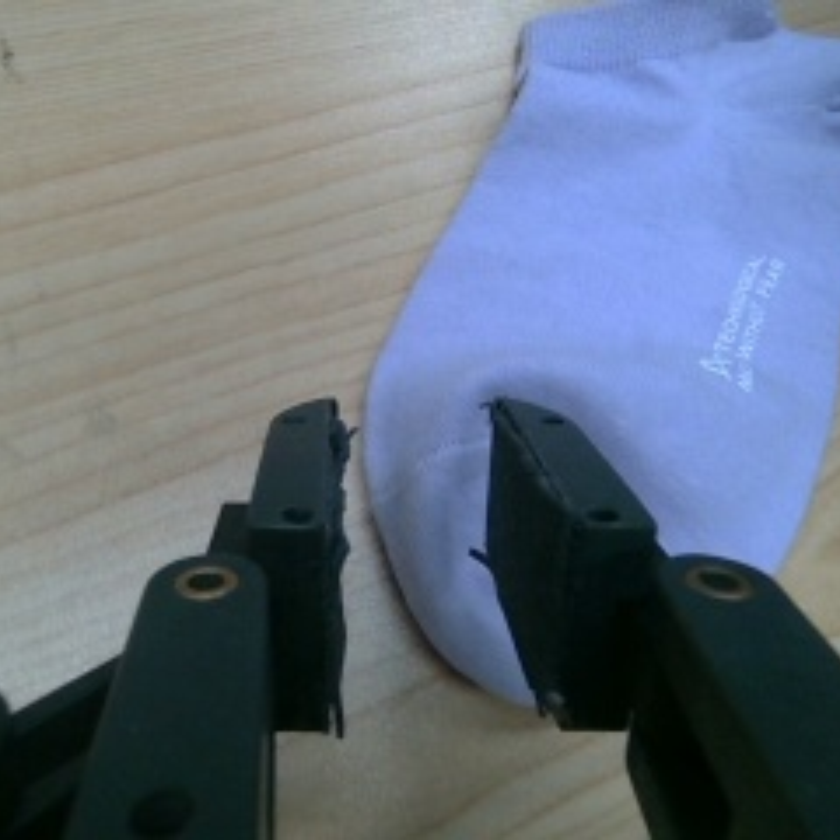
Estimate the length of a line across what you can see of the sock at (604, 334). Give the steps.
Physical size ≈ 8.2 cm
Opposite edges: (430, 262), (827, 428)
Apparent size = √((827 − 430)² + (428 − 262)²) = 430 px
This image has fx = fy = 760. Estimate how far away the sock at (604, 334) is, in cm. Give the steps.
Depth = focal length × physical size / apparent size = 760 × 8.2 / 430 = 14.5 cm
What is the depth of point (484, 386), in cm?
12.1
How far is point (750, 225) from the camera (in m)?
0.161
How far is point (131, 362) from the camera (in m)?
0.143
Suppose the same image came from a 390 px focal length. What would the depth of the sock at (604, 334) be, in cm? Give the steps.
Depth = focal length × physical size / apparent size = 390 × 8.2 / 430 = 7.4 cm
